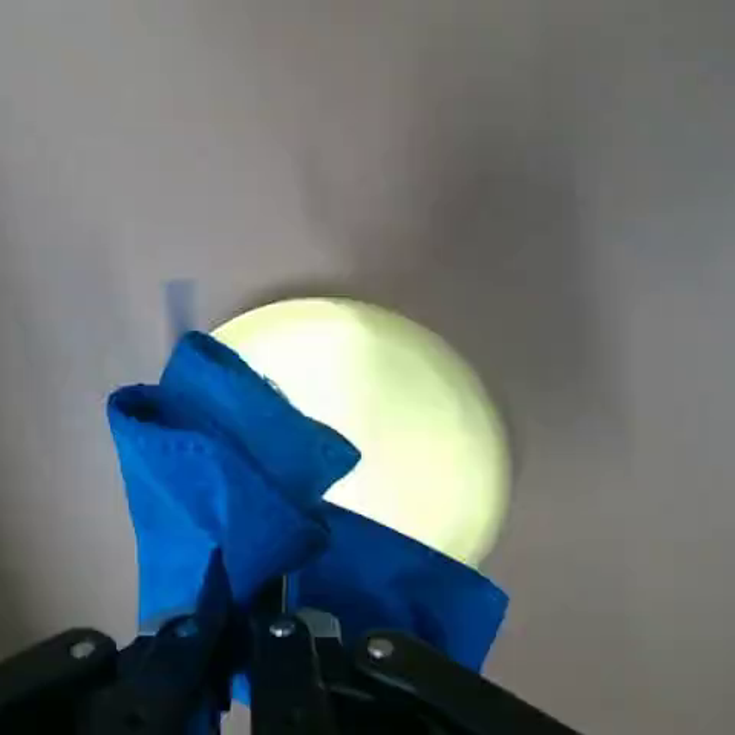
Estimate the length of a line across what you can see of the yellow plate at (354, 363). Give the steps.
True size ≈ 16.5 cm
Edges: (306, 298), (484, 555)
Apparent size = sqrt((484 - 306)^2 + (555 - 298)^2) = 313 px
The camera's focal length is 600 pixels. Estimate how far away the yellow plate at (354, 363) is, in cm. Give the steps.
Distance = focal length * true size / apparent size = 600 * 16.5 / 313 = 31.6 cm
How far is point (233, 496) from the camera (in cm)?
13.0
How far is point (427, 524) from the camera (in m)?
0.32
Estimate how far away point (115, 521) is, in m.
0.37
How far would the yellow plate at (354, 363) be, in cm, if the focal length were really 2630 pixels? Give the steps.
Distance = focal length * true size / apparent size = 2630 * 16.5 / 313 = 138.6 cm
